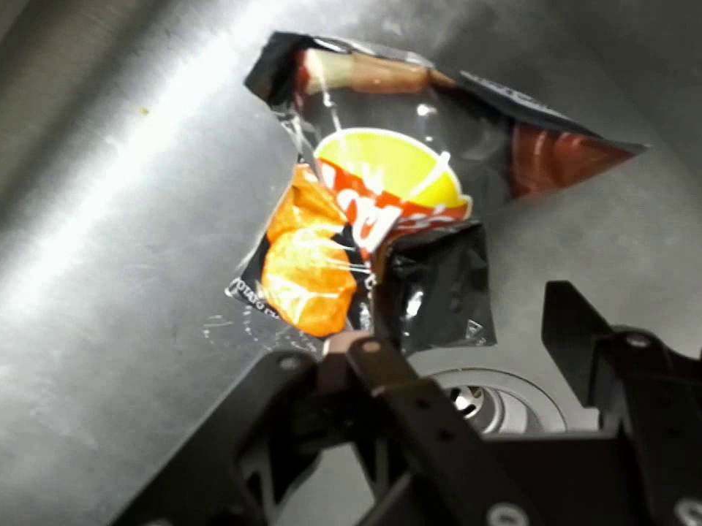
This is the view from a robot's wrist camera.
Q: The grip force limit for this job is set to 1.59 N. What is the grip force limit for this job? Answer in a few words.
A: 1.59 N
Q: Say the depth of the black packet located at <406, 189>. Tell me briefly.
A: 6.1 inches, roughly.
Q: Pixel <471, 208> — depth? Tell me briefly.
A: 6.4 inches or so.
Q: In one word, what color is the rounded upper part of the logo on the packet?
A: Yellow
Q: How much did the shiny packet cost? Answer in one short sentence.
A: I can't tell from the photo what it cost.
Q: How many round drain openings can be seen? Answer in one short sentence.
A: There is one round drain opening in view.
